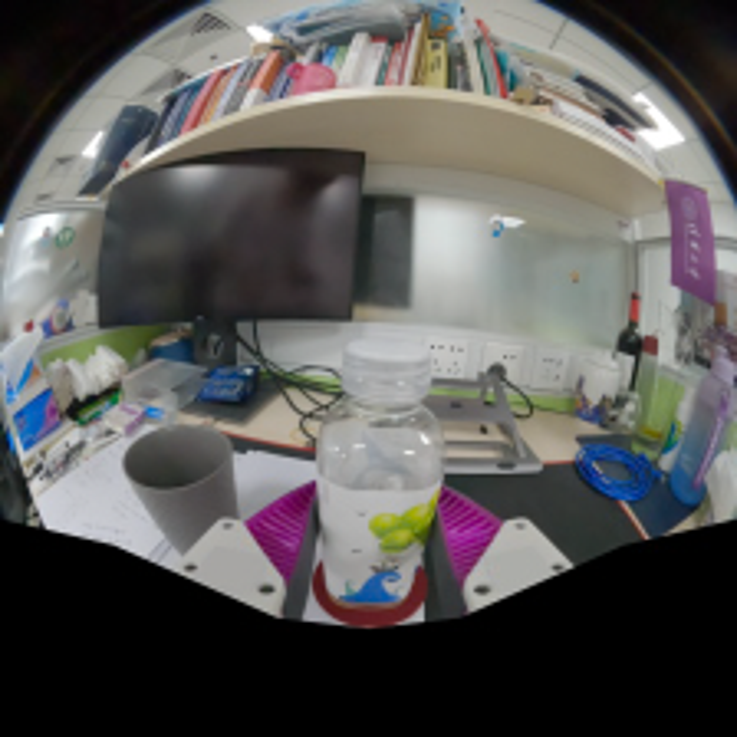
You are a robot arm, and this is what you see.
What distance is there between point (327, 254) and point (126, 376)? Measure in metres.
Estimated: 0.428 m.

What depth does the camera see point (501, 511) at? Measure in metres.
That's 0.253 m.

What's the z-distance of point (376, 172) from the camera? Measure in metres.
Roughly 0.468 m.

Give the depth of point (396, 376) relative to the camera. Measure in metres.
About 0.103 m from the camera.

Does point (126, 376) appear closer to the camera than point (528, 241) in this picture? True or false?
true

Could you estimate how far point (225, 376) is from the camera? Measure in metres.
Looks like 0.484 m.

